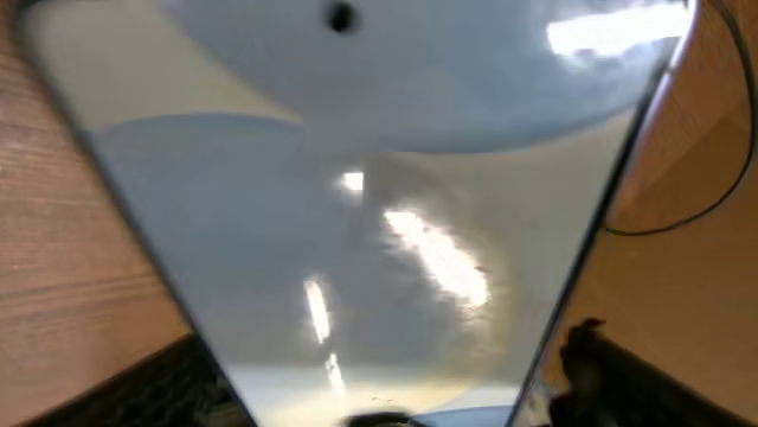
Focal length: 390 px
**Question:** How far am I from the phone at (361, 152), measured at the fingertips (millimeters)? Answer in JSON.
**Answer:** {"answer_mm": 60}

